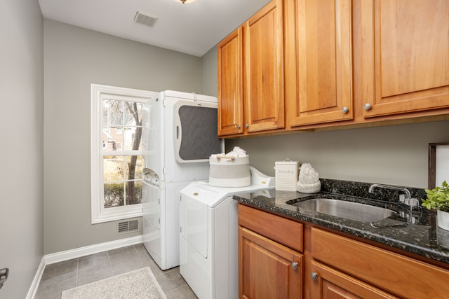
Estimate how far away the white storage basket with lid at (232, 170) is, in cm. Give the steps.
Endpoints: (209, 171), (250, 171)
Actual size ~ 36.7 cm
Apparent size = 250 - 209 = 41 px
Focal length ~ 220 px
Distance = focal length * actual size / apparent size = 220 * 36.7 / 41 = 196.9 cm
